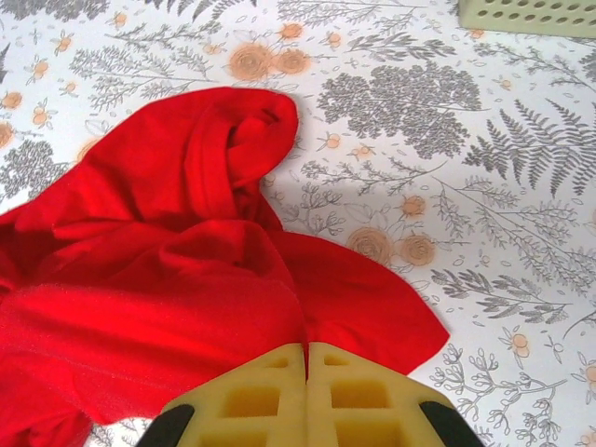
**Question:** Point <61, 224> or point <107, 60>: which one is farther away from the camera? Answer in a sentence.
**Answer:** That would be point <107, 60>.

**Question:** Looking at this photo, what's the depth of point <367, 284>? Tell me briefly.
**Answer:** About 28.4 cm.

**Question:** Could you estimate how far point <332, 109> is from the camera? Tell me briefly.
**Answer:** Somewhere near 34.5 cm.

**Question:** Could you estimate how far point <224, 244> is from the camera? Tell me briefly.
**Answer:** Looks like 25.3 cm.

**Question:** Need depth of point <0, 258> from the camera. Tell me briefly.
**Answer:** 28.2 cm from the camera.

